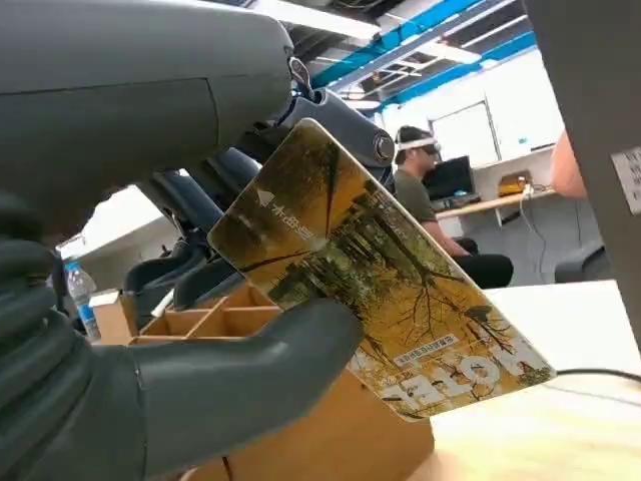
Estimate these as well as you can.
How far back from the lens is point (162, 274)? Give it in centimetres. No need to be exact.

83 centimetres

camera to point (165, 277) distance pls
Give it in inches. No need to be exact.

32 inches

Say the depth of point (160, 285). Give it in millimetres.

796 millimetres

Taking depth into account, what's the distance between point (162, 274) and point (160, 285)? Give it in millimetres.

35 millimetres

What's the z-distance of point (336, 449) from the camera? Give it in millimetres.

204 millimetres

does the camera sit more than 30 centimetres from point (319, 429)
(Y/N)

N

